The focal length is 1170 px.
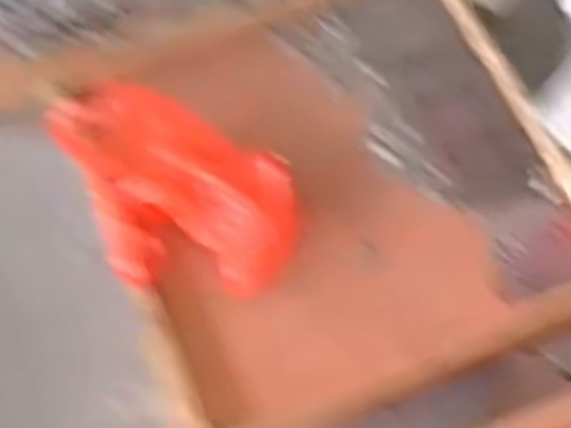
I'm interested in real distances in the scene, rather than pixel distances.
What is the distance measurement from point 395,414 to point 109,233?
0.959 feet

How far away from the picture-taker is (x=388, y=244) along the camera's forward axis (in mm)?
1050

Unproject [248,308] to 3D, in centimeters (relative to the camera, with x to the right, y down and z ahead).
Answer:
(-3.2, 8.0, 100.8)

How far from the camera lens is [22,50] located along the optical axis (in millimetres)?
1189

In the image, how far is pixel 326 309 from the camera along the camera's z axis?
102.0cm

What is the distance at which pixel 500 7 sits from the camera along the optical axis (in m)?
1.18

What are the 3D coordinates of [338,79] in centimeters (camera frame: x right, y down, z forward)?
(5.1, -13.0, 112.0)

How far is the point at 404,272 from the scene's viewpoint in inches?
40.83

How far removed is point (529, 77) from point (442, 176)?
0.16 meters

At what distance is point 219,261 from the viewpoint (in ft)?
3.30

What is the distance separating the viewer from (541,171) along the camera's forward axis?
1.06 meters

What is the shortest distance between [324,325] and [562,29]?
39.6 cm

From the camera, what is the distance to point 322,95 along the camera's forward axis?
111.4cm

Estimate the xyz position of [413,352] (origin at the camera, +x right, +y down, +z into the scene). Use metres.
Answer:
(0.109, 0.118, 1.012)

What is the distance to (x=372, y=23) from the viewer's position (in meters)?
1.15
